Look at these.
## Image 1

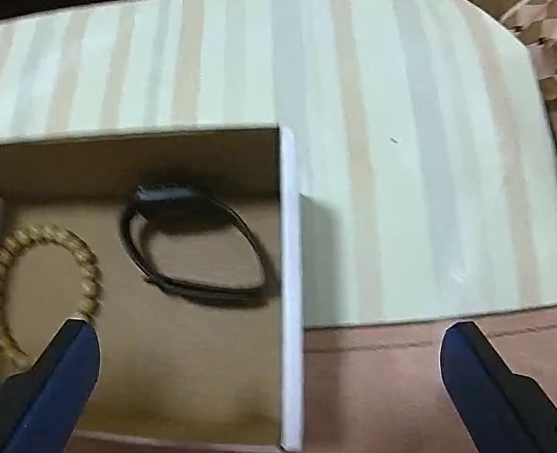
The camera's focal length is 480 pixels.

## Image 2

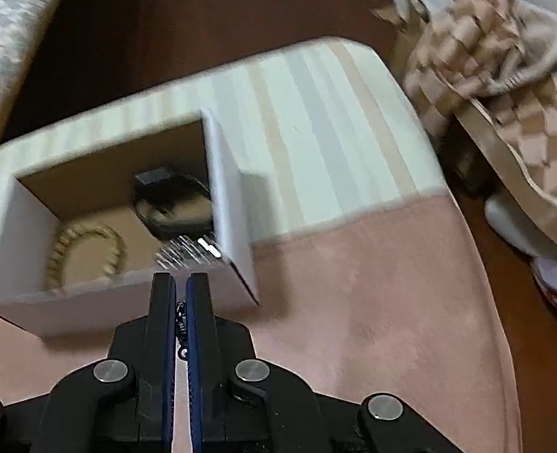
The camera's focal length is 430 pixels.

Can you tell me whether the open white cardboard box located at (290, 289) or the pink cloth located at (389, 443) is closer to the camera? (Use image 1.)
The open white cardboard box is nearer.
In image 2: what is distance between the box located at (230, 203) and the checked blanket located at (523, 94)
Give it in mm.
Roughly 615 millimeters.
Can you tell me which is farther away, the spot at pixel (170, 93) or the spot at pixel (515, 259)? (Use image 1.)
The spot at pixel (170, 93), I'd say.
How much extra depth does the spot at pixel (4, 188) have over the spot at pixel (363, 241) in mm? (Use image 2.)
112 millimeters more distance.
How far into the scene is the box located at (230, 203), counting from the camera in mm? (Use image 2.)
About 260 millimeters.
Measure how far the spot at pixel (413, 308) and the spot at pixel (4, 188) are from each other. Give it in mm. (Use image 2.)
It's about 425 millimeters.
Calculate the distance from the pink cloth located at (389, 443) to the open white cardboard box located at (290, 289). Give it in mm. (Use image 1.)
It comes to 108 millimeters.
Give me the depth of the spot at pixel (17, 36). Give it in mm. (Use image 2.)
Maybe 687 millimeters.
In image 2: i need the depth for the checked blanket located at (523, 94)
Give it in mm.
Roughly 621 millimeters.
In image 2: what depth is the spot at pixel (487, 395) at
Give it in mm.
222 millimeters.
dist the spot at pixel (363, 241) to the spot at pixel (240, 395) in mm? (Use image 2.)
I'd say 224 millimeters.
